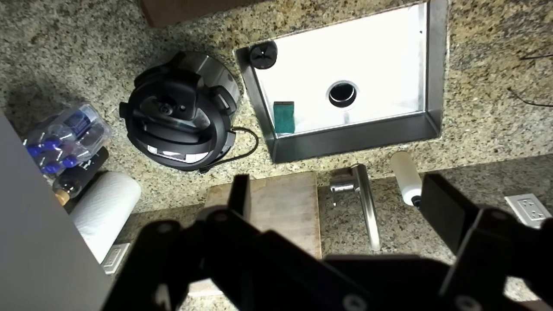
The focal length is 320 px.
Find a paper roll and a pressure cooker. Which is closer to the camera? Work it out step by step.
Paper roll: pixel (106, 212), depth ≈ 96.1 cm
Pressure cooker: pixel (173, 121), depth ≈ 68.7 cm
Compare the depths: 68.7 < 96.1
Closer: pressure cooker
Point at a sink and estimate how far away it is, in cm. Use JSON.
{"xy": [354, 134], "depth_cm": 106.4}
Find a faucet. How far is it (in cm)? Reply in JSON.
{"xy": [367, 207], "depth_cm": 70.1}
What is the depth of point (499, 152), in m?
0.95
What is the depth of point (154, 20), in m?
0.83
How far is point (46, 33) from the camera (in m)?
0.83
